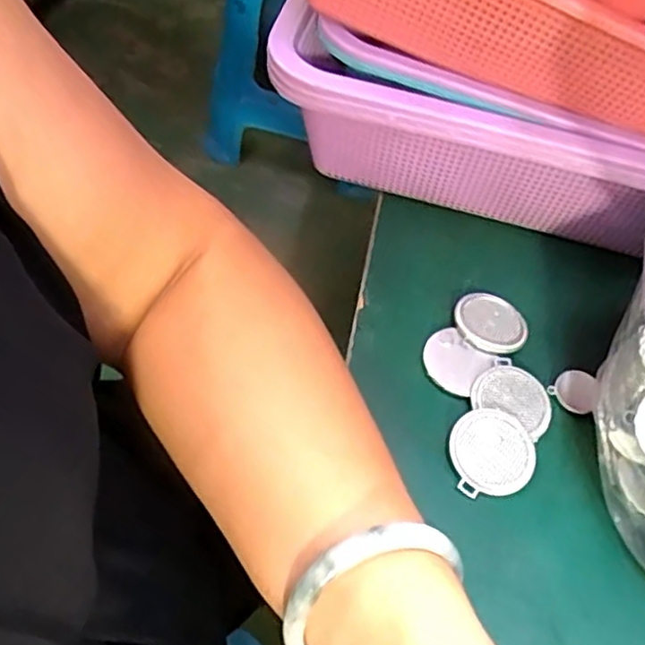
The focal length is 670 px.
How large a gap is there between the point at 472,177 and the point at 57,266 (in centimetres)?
22.0

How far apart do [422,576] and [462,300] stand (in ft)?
0.565

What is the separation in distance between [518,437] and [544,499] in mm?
30

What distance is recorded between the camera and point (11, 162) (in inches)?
8.22

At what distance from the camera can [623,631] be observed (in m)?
0.276

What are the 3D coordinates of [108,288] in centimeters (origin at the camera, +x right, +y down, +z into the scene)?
(-8.5, -1.4, 27.0)

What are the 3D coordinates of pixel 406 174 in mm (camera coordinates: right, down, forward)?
(48, -86, 380)

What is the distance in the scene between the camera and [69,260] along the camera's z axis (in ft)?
0.821

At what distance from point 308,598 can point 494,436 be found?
13.2cm

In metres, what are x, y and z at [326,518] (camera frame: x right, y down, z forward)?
(0.002, 0.070, 0.239)

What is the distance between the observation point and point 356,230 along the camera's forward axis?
1.386m

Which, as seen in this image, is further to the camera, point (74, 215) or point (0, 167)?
point (74, 215)

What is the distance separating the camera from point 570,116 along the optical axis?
1.072 feet

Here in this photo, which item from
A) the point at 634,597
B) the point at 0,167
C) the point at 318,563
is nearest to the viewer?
the point at 0,167

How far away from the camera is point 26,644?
19.1cm

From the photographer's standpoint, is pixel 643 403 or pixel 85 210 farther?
pixel 643 403

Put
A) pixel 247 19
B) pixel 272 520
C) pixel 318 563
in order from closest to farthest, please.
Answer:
1. pixel 318 563
2. pixel 272 520
3. pixel 247 19

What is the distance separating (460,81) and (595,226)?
122mm

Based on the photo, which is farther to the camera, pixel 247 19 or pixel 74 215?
pixel 247 19

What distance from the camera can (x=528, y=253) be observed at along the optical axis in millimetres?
398

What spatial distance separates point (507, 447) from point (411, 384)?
2.19 inches

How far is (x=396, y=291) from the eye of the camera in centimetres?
36.7

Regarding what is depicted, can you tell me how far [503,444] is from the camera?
315 millimetres
